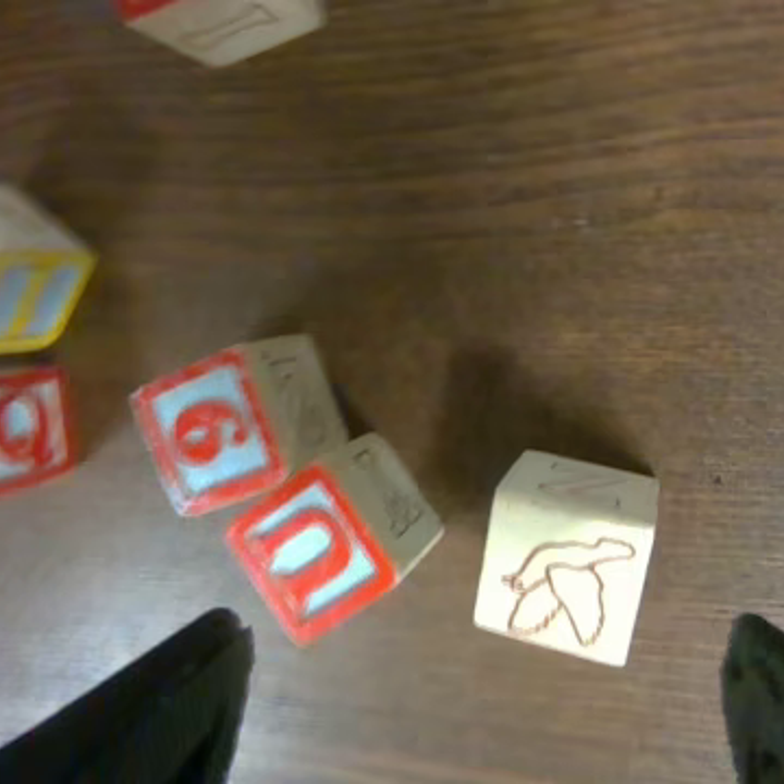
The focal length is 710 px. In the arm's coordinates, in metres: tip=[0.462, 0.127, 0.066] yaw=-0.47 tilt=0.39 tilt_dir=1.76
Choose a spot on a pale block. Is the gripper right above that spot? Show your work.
Pale block: at (567, 552)
Going straight down, the gripper lands at: (534, 548)
Offset right in the picture: about 0.006 m
Offset up in the picture: about 0.000 m
Picture right, in the arm's axes = (cos(yaw), sin(yaw)) = (cos(-0.47), sin(-0.47)) = (0.892, -0.453)
Picture up, in the arm's axes = (-sin(yaw), cos(yaw)) = (0.453, 0.892)
Move = offset right * picture right + offset up * picture up = 0.006 * (0.892, -0.453) + 0.000 * (0.453, 0.892) = (0.005, -0.003) m
Goal = tip + move = (0.462, 0.127) + (0.005, -0.003) = (0.467, 0.124) m
Distance to move = sqrt(0.005^2 + (-0.003)^2) = 0.006 m
Lined up (within 0.02 m)? 0.006 < 0.02, so yes
